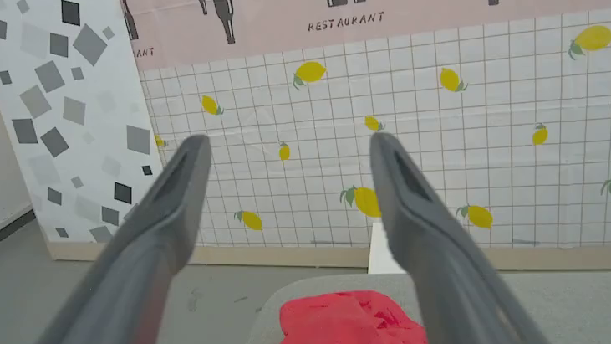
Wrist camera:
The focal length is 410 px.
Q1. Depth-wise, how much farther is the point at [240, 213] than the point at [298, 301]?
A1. 69.0 cm

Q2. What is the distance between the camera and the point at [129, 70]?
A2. 101.8 cm

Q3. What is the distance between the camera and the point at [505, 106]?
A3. 90.6 cm

